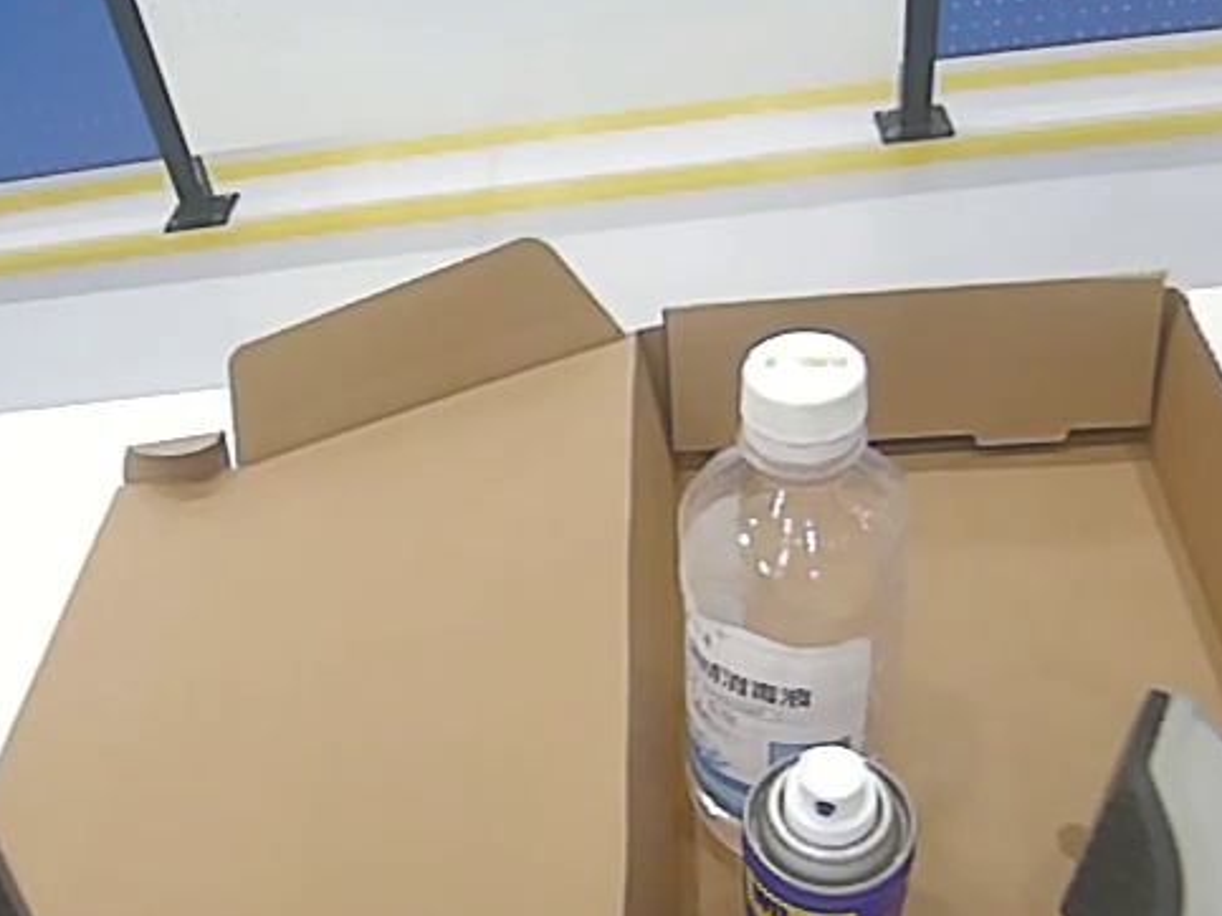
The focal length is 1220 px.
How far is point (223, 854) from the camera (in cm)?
41.2
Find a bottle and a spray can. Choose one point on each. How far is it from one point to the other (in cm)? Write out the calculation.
Bottle: pixel (798, 519), depth ≈ 30.4 cm
Spray can: pixel (831, 826), depth ≈ 29.6 cm
Gap in the image plane ≈ 7.6 cm
Depth gap = 30.4 - 29.6 = 0.8 cm
Straight-line distance = √(gap in the image plane² + depth gap²) = √(7.6² + 0.8²) = 7.6 cm
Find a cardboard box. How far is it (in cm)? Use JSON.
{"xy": [335, 770], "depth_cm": 41.5}
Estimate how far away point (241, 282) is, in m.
2.29
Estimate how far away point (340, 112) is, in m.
2.46
